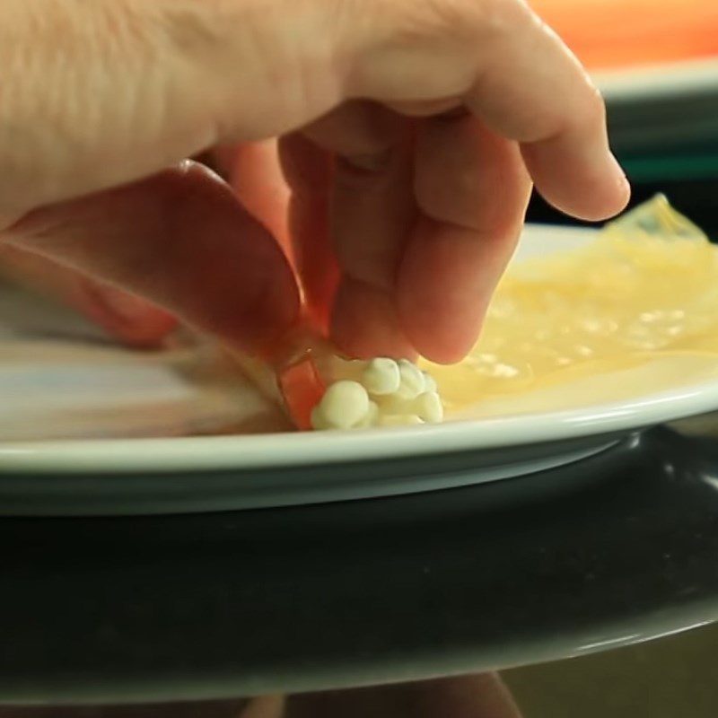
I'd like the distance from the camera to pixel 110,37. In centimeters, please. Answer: Approx. 29.3 centimeters.
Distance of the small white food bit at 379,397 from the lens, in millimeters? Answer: Approx. 350 millimeters.
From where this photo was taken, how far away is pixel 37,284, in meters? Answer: Approx. 0.476 meters.
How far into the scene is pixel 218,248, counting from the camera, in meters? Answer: Approx. 0.392 meters.
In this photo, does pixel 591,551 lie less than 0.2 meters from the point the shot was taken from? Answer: No.
